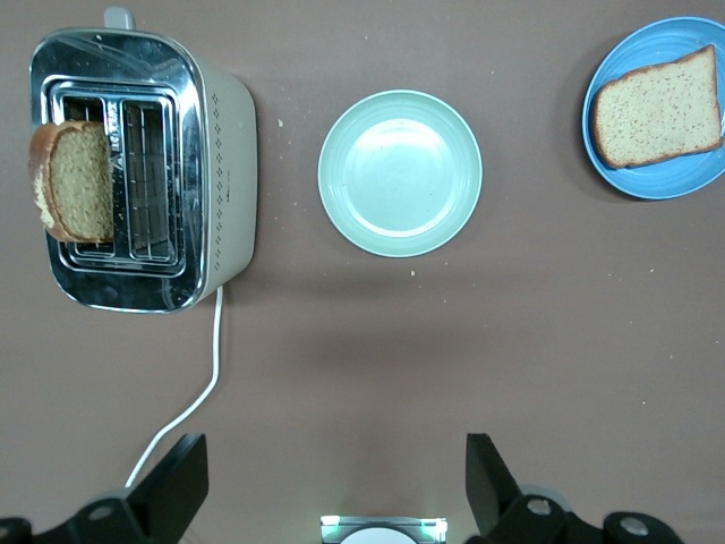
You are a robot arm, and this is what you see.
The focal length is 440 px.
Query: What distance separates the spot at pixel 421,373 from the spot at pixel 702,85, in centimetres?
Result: 48.2 centimetres.
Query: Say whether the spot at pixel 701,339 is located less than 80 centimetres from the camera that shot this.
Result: Yes.
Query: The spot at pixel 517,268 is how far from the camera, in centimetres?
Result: 57.9 centimetres.
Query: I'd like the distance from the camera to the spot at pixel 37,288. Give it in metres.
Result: 0.611 metres.
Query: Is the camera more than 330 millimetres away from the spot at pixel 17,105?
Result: Yes.
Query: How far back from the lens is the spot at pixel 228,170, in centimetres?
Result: 44.2 centimetres.
